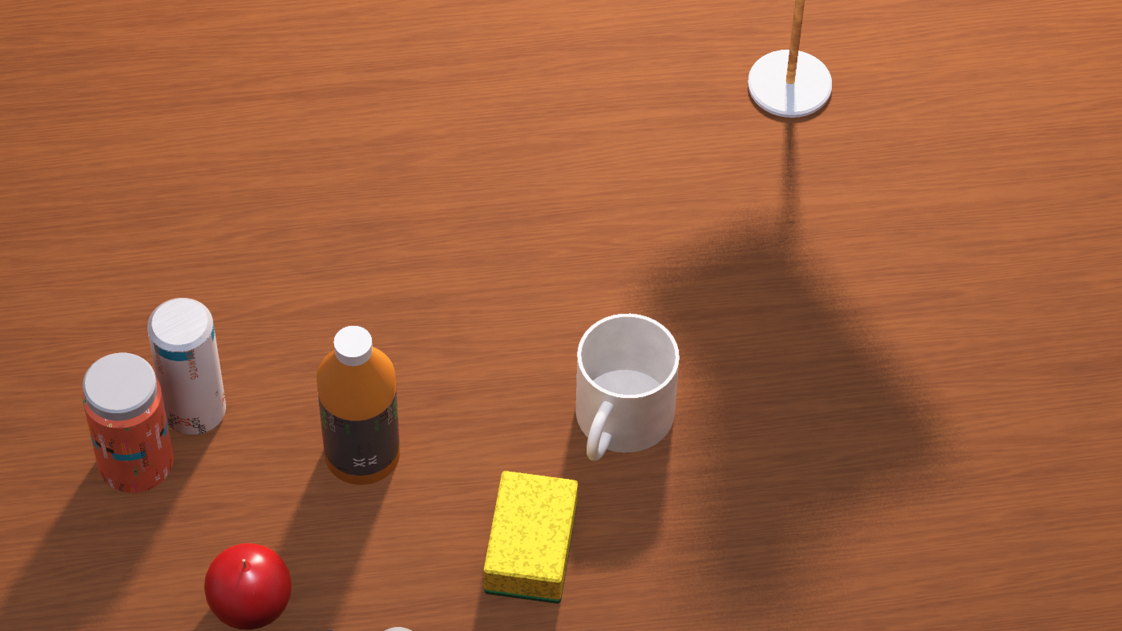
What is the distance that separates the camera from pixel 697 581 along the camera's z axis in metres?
2.358

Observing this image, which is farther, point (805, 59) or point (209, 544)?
point (805, 59)

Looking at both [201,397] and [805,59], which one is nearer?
[201,397]

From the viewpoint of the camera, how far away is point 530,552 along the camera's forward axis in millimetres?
2328

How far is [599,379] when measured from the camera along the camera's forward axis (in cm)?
246.4

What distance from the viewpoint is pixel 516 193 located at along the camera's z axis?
2581mm

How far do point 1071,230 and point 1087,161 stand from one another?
0.264 feet

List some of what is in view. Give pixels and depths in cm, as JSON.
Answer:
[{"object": "sponge", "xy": [530, 537], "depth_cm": 233.6}, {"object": "mug", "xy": [626, 383], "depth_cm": 246.2}]

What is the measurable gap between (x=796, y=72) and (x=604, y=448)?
1.495 feet

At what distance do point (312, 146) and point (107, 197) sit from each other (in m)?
0.188

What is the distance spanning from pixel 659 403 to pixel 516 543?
0.169 metres

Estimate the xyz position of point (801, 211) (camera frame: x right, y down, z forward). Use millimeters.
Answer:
(214, -93, 2574)

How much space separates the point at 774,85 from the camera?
2645 millimetres

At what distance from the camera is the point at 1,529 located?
7.802 ft

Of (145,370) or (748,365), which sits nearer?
(145,370)

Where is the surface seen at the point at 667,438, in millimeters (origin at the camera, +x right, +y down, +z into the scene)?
(90, 104, 2436)

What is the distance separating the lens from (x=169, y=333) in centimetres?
232.9

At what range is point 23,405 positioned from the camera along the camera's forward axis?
2447mm
